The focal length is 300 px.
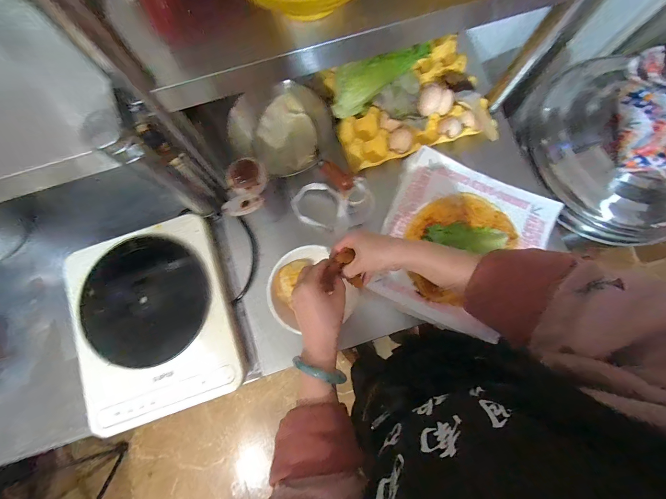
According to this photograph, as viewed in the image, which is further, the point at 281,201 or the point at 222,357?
the point at 281,201

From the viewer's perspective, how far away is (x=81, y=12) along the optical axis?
233mm

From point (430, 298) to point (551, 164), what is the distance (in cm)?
38.4

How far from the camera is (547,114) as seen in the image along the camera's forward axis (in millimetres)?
615

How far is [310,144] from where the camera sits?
0.573m

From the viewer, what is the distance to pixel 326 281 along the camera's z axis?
1.314ft

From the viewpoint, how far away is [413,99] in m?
0.536

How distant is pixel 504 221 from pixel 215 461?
1.290 metres

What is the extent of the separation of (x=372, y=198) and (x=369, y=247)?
0.591 feet

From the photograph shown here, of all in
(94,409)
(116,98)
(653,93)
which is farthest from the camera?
(653,93)

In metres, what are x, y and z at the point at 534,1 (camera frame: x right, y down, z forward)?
(0.291, -0.358, 0.431)

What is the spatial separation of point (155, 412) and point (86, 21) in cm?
50.6

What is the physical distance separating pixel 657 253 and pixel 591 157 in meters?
0.596

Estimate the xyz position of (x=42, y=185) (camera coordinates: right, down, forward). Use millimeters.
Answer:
(-585, -130, 601)

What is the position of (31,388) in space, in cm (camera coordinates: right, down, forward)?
(-52.6, 24.3, 52.0)

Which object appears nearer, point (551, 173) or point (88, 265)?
point (88, 265)

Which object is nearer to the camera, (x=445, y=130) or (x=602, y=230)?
(x=445, y=130)

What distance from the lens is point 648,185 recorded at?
568mm

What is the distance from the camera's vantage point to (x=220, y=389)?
47.5 cm

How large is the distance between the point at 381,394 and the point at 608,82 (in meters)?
0.740

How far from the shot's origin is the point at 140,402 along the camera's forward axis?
46.5 cm

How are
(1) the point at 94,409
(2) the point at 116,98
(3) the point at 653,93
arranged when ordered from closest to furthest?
(2) the point at 116,98 < (1) the point at 94,409 < (3) the point at 653,93

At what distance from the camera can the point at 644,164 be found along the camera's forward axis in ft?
1.784
